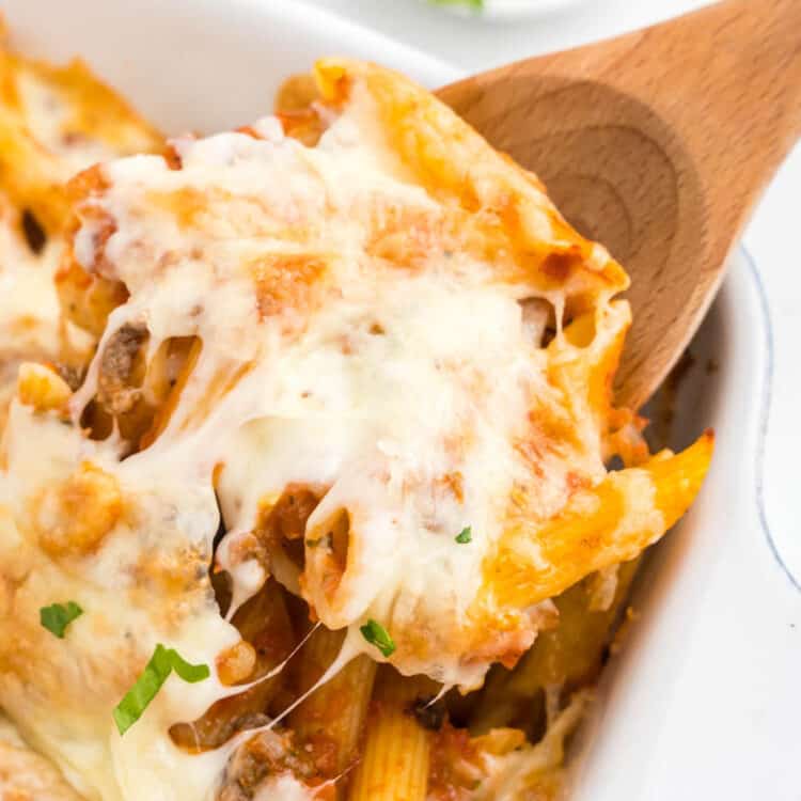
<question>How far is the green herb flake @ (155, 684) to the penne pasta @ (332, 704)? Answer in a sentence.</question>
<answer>The direct distance between the green herb flake @ (155, 684) and the penne pasta @ (332, 704) works out to 3.4 cm.</answer>
